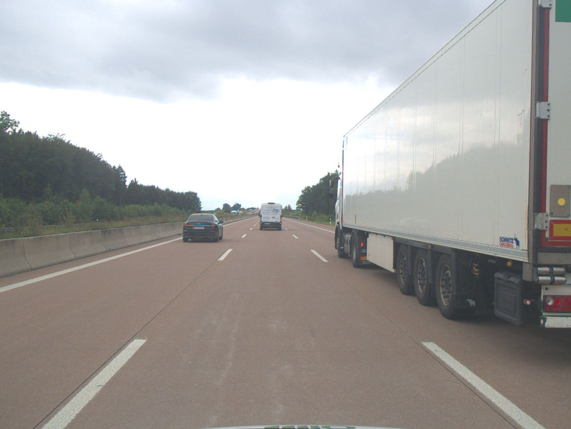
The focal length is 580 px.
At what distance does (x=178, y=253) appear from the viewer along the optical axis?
2195cm

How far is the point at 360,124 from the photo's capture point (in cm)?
1635

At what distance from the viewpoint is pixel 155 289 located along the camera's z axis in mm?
11568

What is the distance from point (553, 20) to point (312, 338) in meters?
4.26

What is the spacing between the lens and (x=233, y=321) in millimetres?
8272

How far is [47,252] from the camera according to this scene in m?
16.4

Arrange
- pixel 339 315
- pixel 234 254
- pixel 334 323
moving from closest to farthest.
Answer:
pixel 334 323 < pixel 339 315 < pixel 234 254

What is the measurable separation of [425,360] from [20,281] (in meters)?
9.63

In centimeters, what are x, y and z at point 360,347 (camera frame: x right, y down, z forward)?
(88, 148, 677)

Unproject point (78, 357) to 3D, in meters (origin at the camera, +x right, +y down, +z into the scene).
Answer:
(-2.19, 1.44, 6.09)

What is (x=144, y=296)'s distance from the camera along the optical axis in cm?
1061

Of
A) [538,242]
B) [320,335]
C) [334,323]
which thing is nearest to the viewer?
[538,242]

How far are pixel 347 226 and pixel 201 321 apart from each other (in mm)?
11006

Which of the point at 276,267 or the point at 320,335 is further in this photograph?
the point at 276,267

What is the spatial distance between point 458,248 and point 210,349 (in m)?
3.82

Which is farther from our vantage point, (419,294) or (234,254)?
(234,254)

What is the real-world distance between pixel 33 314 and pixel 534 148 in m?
7.23

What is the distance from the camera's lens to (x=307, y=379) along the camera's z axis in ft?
17.8

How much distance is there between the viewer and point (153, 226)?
104 feet

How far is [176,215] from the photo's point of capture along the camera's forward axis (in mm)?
47963

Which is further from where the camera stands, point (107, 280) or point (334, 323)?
point (107, 280)

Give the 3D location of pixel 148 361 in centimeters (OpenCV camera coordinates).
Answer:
(-142, 146, 598)

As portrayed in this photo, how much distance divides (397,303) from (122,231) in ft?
57.4
